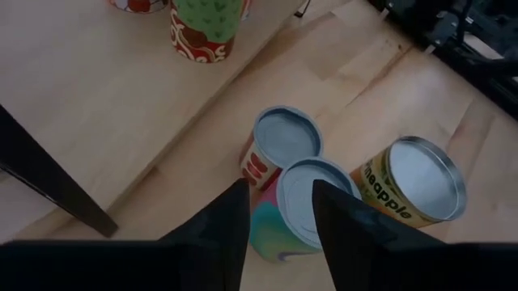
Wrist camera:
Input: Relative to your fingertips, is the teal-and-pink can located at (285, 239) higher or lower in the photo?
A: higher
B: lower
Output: B
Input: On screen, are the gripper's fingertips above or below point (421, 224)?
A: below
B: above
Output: B
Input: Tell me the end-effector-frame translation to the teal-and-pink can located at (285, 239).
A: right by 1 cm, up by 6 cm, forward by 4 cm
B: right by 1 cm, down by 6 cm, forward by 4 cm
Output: B
